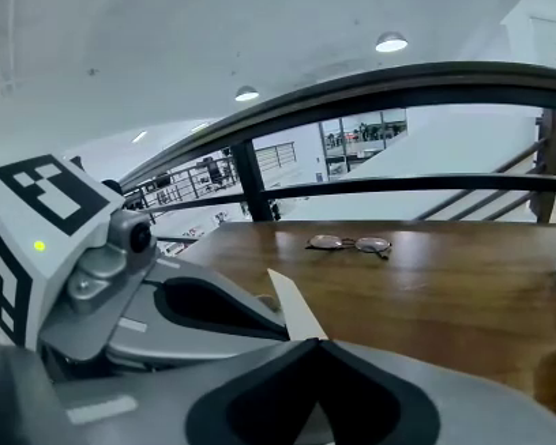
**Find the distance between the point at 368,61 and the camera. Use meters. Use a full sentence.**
The z-distance from the camera to the point at 368,61 is 3.826 meters.

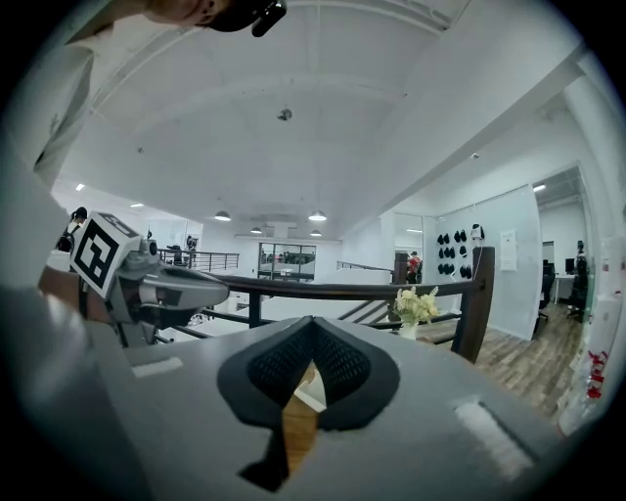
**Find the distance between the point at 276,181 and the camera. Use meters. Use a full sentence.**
The z-distance from the camera to the point at 276,181 is 3.824 meters.

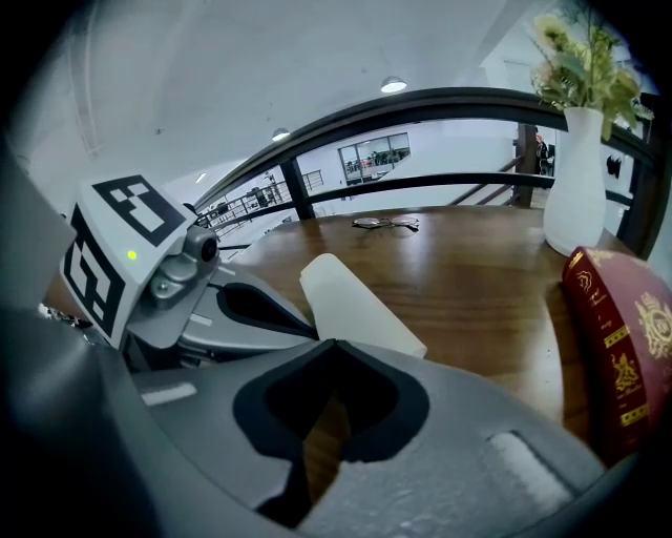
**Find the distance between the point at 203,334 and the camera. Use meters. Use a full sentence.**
The z-distance from the camera to the point at 203,334 is 0.070 meters.

